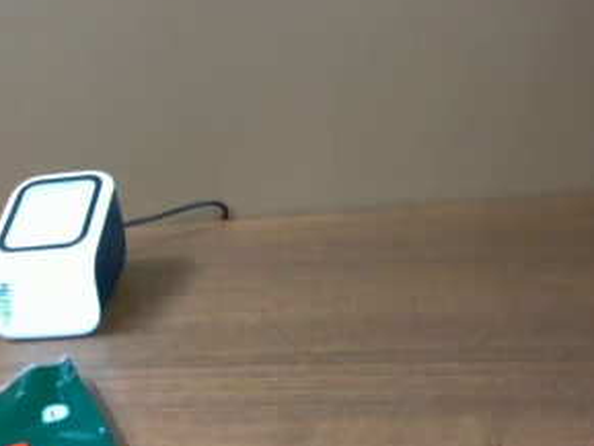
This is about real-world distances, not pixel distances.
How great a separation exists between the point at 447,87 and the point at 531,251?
0.513 feet

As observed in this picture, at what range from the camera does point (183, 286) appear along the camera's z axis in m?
0.53

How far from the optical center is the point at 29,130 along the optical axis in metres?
0.61

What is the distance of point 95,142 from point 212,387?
0.30 meters

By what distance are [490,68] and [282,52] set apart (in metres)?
0.17

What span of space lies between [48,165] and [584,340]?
482 mm

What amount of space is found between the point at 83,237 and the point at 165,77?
18.0 centimetres

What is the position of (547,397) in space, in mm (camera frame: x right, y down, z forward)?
(138, 97, 376)

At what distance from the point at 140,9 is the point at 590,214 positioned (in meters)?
0.41

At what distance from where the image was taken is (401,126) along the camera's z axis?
59.5cm

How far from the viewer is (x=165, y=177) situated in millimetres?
628

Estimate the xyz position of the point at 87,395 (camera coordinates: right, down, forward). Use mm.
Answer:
(-126, 104, 392)

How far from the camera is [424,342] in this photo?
0.43 meters

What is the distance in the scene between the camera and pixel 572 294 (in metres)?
0.47

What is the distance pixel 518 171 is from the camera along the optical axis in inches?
23.96

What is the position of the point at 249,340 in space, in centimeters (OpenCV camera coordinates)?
(-3.3, 8.0, 45.6)

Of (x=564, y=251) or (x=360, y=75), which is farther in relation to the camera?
(x=360, y=75)

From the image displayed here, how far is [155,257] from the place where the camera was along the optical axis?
1.917ft

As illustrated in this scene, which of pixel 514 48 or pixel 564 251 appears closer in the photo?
pixel 564 251

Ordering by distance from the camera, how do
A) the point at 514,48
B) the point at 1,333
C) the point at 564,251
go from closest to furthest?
the point at 1,333 → the point at 564,251 → the point at 514,48

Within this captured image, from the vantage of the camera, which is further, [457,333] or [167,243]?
[167,243]

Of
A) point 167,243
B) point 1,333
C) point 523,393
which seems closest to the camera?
point 523,393

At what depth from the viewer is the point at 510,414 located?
0.37 meters
